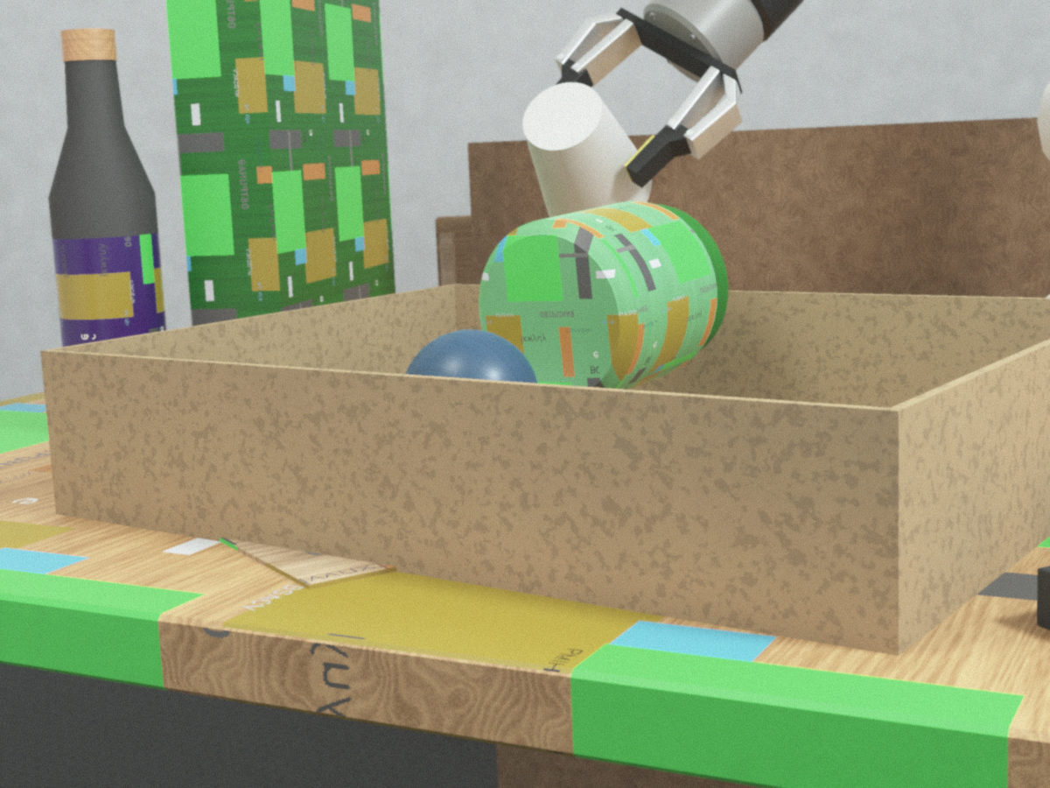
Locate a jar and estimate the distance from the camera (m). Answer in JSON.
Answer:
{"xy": [606, 294], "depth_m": 0.659}

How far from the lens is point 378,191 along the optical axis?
41.12 inches

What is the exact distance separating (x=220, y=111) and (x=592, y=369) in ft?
1.066

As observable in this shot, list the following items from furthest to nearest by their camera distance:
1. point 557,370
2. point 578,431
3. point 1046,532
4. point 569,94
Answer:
point 569,94 > point 557,370 > point 1046,532 > point 578,431

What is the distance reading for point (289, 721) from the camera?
2615 millimetres

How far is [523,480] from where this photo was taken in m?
0.523

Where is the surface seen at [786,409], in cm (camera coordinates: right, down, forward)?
(8.0, 0.5, 46.0)

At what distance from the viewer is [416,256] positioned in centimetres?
403.1

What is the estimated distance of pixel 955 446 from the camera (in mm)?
482

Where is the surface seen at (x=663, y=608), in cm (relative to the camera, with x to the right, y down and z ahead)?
(4.6, 7.1, 49.8)

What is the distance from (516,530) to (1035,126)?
0.971 metres

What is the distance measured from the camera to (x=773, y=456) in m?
0.465

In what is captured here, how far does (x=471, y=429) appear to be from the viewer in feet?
1.750

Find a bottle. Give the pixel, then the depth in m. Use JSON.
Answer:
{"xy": [102, 207], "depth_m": 0.841}

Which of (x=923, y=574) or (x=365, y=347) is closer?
(x=923, y=574)

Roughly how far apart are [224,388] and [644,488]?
197 mm

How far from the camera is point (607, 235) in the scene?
66.8cm

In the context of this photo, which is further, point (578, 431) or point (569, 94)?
point (569, 94)

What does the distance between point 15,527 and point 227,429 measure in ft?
0.410
